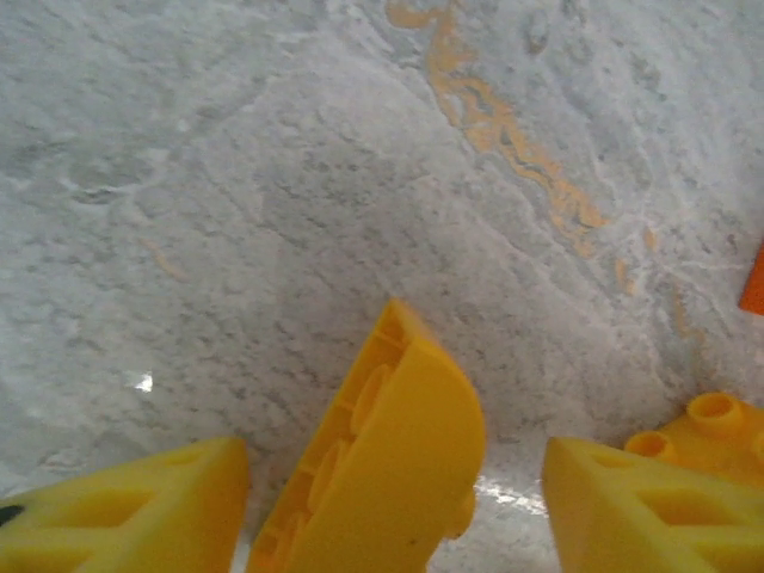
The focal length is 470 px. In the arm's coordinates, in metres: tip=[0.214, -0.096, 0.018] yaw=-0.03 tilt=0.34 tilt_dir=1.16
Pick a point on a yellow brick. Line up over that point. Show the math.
Yellow brick: at (394, 442)
Where the gripper would land: (394, 463)
Error right in the image ≈ -0.002 m
Error up in the image ≈ 0.015 m
Image right, in the arm's axes = (cos(yaw), sin(yaw)) = (cos(-0.03), sin(-0.03)) = (1.000, -0.030)
Image up, in the arm's axes = (-sin(yaw), cos(yaw)) = (0.030, 1.000)
Move = error right × image right + error up × image up = -0.002 × (1.000, -0.030) + 0.015 × (0.030, 1.000) = (-0.002, 0.015) m
New position = tip + move = (0.214, -0.096) + (-0.002, 0.015) = (0.212, -0.081) m
Length of the move = √((-0.002)² + 0.015²) = 0.015 m
Lined up before moving (within 0.02 m)? 0.015 < 0.02, so yes
